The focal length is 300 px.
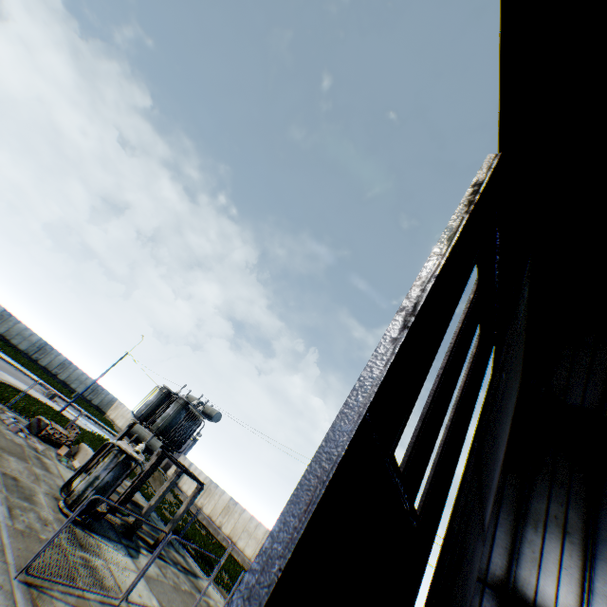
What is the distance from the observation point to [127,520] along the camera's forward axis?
1700 cm

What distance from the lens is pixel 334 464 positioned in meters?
2.33

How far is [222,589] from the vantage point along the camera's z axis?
19219mm

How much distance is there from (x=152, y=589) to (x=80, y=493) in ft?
15.9

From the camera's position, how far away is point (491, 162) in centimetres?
527

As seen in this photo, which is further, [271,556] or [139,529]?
[139,529]

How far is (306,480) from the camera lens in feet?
7.60

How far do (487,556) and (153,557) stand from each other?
10.7 meters

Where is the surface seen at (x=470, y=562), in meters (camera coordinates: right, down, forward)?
(2.73, 4.23, 4.95)

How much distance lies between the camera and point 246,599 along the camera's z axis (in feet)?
6.23

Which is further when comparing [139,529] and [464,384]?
[139,529]

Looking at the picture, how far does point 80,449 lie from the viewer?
20.2 meters

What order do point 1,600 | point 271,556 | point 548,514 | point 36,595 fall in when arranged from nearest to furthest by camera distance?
point 271,556
point 1,600
point 36,595
point 548,514

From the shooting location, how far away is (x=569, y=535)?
26.9 feet

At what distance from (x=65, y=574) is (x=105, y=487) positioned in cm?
428

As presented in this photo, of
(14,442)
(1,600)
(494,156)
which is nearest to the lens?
(494,156)

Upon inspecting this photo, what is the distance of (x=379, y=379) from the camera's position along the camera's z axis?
2.76 m

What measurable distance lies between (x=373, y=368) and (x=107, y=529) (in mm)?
17743

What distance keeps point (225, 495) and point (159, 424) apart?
2098 cm

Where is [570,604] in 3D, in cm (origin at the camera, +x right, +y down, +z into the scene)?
(665, 750, 755)

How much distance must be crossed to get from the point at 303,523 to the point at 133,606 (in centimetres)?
1318

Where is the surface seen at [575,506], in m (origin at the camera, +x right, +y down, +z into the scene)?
(7.58, 5.67, 8.46)

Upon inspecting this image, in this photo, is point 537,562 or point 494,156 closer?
point 494,156
